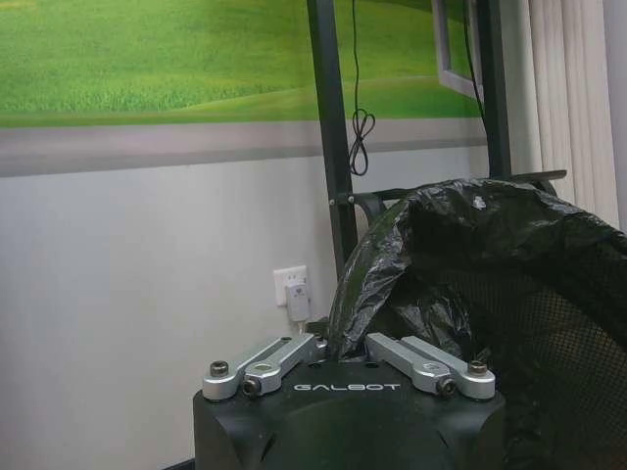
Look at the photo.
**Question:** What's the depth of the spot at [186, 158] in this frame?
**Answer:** Around 0.804 m.

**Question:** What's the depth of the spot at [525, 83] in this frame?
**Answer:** Around 1.043 m.

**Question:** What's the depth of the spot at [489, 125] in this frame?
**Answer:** Around 1.038 m.

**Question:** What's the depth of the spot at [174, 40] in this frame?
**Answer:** Around 0.786 m.

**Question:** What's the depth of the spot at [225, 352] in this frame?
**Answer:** Around 0.845 m.

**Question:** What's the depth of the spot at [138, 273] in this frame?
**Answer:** Around 0.774 m.

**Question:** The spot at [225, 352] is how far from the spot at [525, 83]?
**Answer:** I'd say 1.043 m.

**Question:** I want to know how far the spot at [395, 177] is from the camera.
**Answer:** Roughly 1.030 m from the viewpoint.

